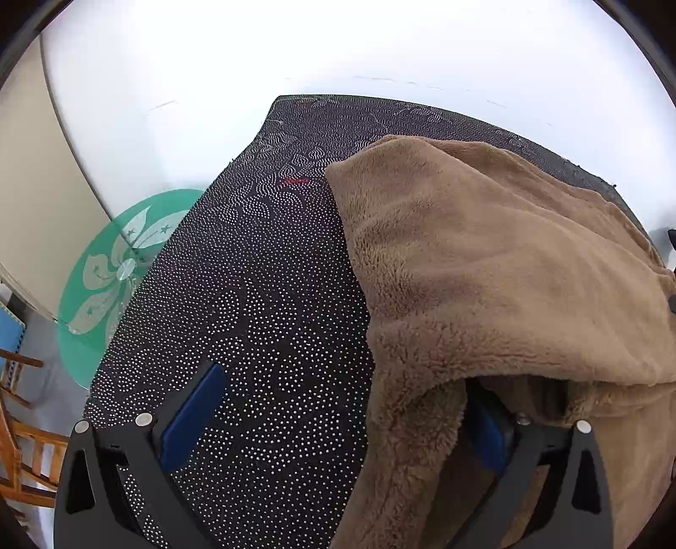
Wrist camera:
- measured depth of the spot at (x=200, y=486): 8.6 cm.
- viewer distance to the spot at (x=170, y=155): 45.7 cm.
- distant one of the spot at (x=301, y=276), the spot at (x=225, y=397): The spot at (x=301, y=276).
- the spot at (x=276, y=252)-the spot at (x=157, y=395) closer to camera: The spot at (x=157, y=395).
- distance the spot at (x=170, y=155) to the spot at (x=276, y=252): 53.1 cm.
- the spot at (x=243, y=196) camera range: 20.1 cm.
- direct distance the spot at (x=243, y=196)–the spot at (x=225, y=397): 15.9 cm.
